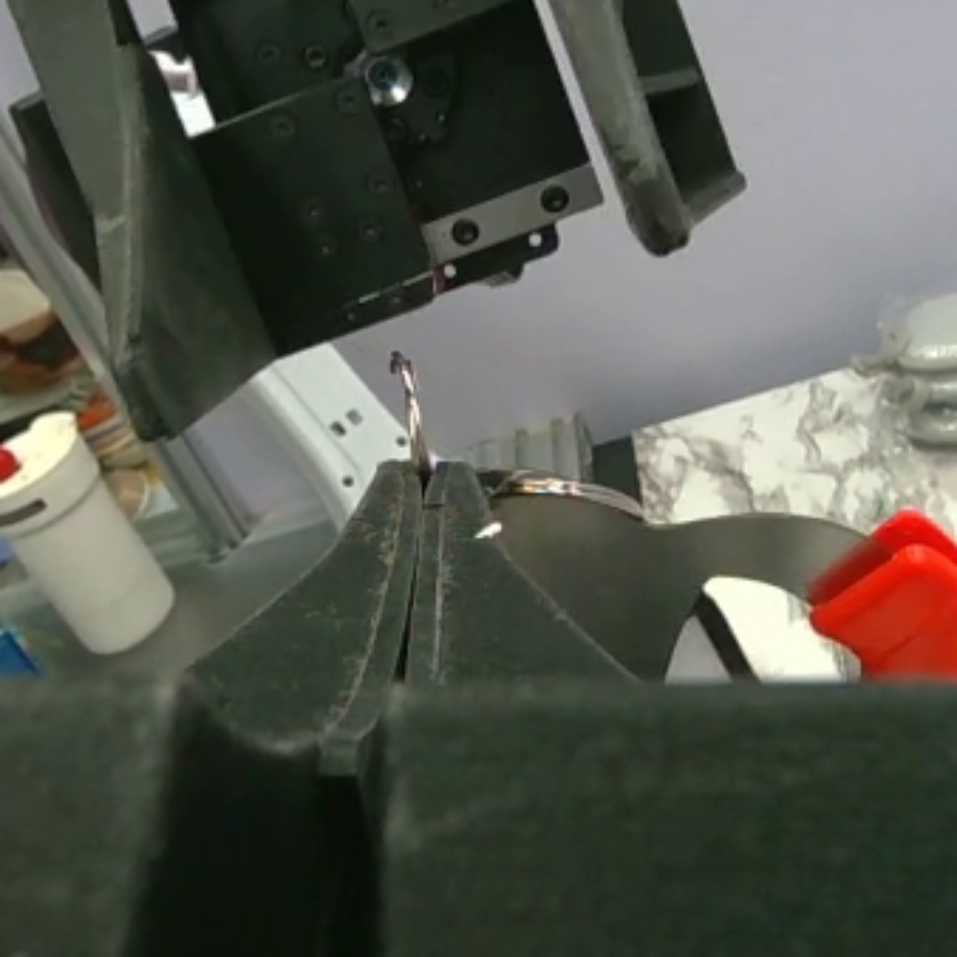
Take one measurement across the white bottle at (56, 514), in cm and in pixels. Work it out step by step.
Real size ~ 17.4 cm
Endpoints: (7, 442), (142, 638)
Size in the image = sqrt((142 - 7)**2 + (638 - 442)**2) = 238 px
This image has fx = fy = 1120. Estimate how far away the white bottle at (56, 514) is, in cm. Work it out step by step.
Distance from the camera = focal length * real size / size in the image = 1120 * 17.4 / 238 = 81.9 cm
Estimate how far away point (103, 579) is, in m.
0.793
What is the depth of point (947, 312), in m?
0.706
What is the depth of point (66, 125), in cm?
19.5
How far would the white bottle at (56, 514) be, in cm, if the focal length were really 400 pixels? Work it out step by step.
Distance from the camera = focal length * real size / size in the image = 400 * 17.4 / 238 = 29.2 cm
